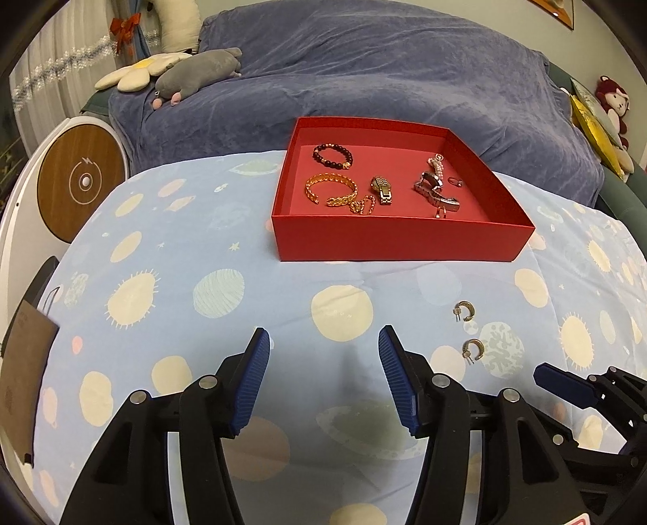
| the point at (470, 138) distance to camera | 63.5 centimetres |
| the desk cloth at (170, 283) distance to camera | 19.8 centimetres |
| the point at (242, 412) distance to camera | 7.2 centimetres |
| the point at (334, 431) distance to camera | 13.1 centimetres |
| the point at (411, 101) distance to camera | 61.9 centimetres |
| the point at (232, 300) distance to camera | 18.9 centimetres |
